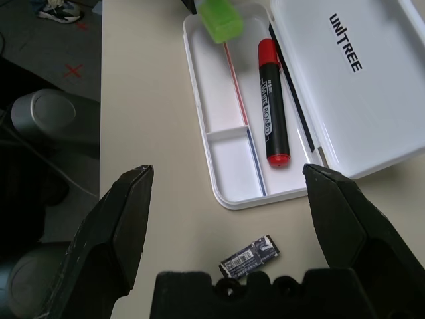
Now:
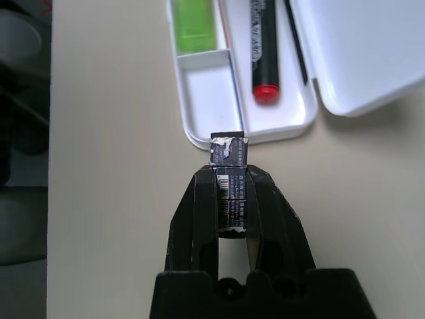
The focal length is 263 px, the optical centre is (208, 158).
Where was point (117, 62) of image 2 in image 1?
[154, 137]
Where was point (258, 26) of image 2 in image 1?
[268, 106]
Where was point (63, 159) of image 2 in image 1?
hidden
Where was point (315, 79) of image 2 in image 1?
[320, 148]
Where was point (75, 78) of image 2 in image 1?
[119, 151]
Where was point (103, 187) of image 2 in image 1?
[145, 245]
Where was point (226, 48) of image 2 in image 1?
[244, 124]
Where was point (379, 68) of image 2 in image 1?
[371, 142]
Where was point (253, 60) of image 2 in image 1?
[266, 134]
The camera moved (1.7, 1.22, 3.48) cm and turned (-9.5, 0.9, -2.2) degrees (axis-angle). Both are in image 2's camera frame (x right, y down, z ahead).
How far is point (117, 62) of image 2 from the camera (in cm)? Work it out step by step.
Match in image 1: (154, 137)
Lens distortion: small
Without the rotation = (154, 137) rotated by (9.5, -0.9, 2.2) degrees = (150, 90)
Shift in x = 150 - 117 = 33 px
Pixels from centre = 150 - 208 = -58 px
Depth = (focal length · move right - pixels from centre · move ahead) / shift = (263 · 1.7 - (-58) · 3.48) / 33 = (447.1 - (-201.84)) / 33 = 648.94 / 33 = 19.7 cm
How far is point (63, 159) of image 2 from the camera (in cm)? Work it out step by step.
Match in image 1: hidden, so can't triangulate
Depth by eye ≈ 18.6 cm
